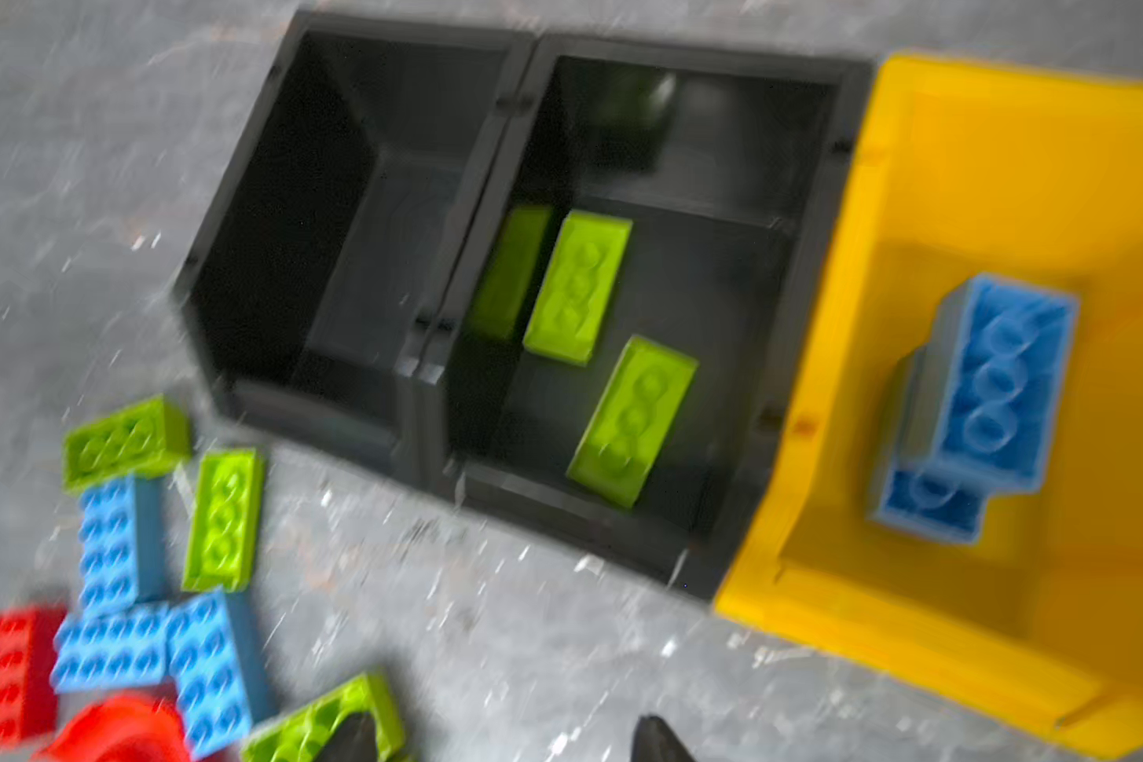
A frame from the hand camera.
To back away from the yellow container at x=1111, y=615, should the gripper move toward the right or left side of the image?
left
With the camera held level facing south, which way from centre lies the blue brick at x=121, y=507, east or west?
east
Rotate the picture 90 degrees anticlockwise: which edge, top or bottom, is the blue brick at x=121, y=507 now closer to?
bottom
